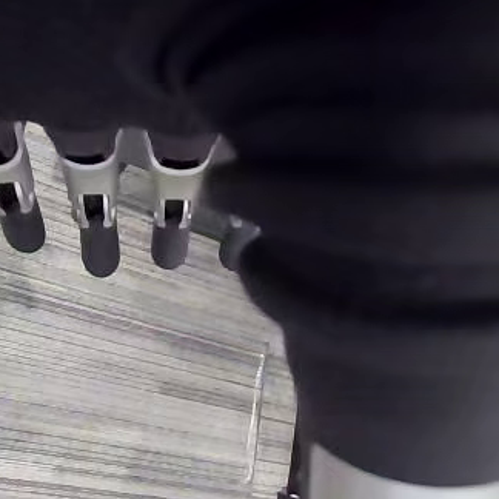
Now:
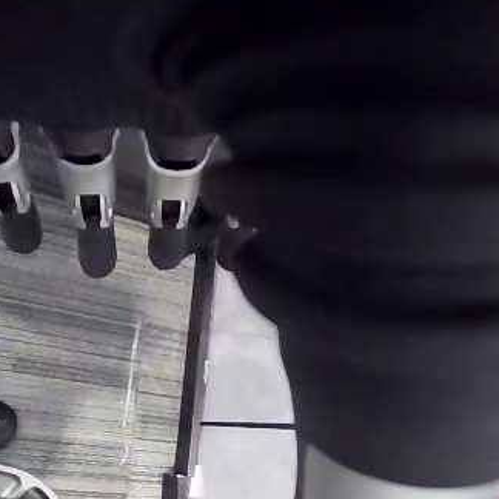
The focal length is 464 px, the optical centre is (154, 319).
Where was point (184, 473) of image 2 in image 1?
[296, 493]
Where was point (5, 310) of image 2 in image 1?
[157, 337]
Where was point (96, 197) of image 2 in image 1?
on the gripper
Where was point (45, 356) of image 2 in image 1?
[187, 380]
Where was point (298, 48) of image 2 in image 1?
on the gripper
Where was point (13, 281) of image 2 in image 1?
[164, 311]
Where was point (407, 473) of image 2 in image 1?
on the gripper
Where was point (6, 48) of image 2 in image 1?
on the gripper
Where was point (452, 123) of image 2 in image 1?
on the gripper
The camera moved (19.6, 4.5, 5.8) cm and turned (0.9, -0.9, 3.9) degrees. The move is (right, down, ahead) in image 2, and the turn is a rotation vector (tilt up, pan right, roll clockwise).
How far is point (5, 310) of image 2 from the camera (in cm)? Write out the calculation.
Same point in image 1: (157, 337)
Lens distortion: small
Corrected for the turn = (157, 337) rotated by (-0.9, 0.9, -3.9) degrees = (166, 344)
Shift in x = 166 − 5 = 161 px
Pixels from centre = 166 − 154 = 12 px
Depth = (focal length × move right − pixels from centre × move ahead) ÷ shift = (464 × 19.6 − 12 × 5.8) ÷ 161 = (9094.4 − 69.6) ÷ 161 = 9024.8 ÷ 161 = 56.1 cm
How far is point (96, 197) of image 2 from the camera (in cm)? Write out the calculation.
Same point in image 1: it moves with the camera, so can't triangulate
Depth ≈ 16.4 cm
